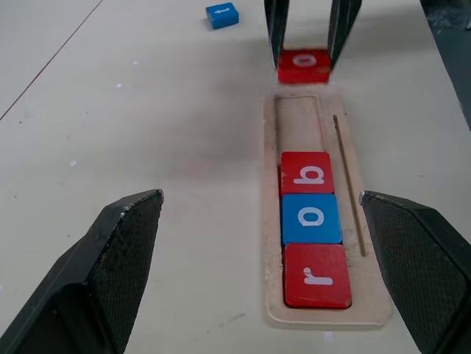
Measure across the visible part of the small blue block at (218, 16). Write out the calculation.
Physical span ~ 3.3 cm
Edge pixels: (207, 19), (237, 12)
Span in the image = sqrt((237 - 207)**2 + (19 - 12)**2) = 31 px
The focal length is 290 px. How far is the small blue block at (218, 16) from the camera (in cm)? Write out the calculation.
Depth = focal length * physical span / span in the image = 290 * 3.3 / 31 = 30.9 cm
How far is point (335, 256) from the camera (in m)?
0.145
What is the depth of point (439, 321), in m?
0.064
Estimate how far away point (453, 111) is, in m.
0.201
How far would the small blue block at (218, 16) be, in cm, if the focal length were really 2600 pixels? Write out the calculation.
Depth = focal length * physical span / span in the image = 2600 * 3.3 / 31 = 276.8 cm
